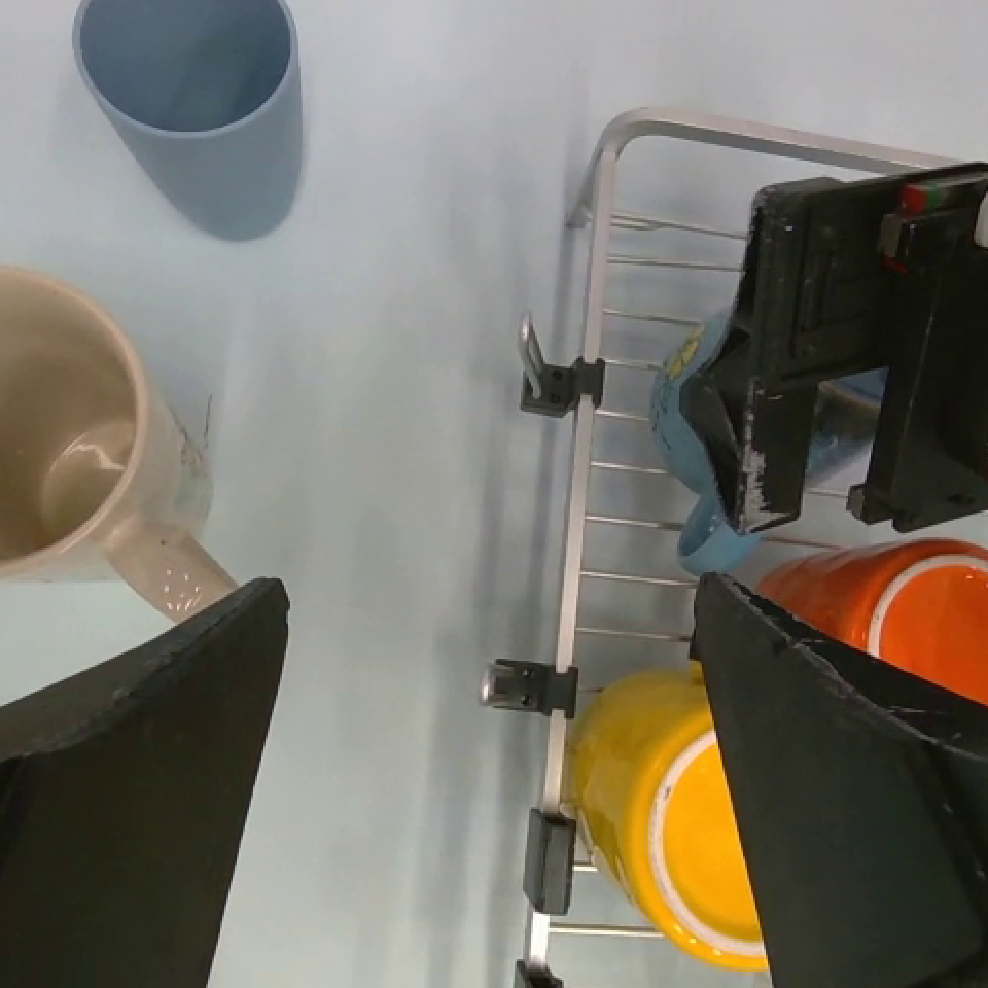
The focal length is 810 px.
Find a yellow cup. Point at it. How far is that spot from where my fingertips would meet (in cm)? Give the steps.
Where the fingertips would meet: at (488, 595), depth ≈ 14.9 cm
Yellow cup: at (645, 783), depth ≈ 24.5 cm
Forward = object depth - fingertip depth = 24.5 - 14.9 = 9.6 cm
Right of the fingertips ≈ 4.6 cm
Down from the fingertips ≈ 6.9 cm
Distance = √(forward² + right² + down²) = √(9.6² + 4.6² + 6.9²) = 12.7 cm
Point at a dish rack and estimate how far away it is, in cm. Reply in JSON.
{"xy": [659, 268], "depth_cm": 41.2}
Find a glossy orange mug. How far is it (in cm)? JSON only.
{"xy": [941, 608], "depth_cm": 26.8}
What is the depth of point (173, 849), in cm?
9.9
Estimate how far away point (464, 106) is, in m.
0.412
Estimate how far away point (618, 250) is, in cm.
41.0
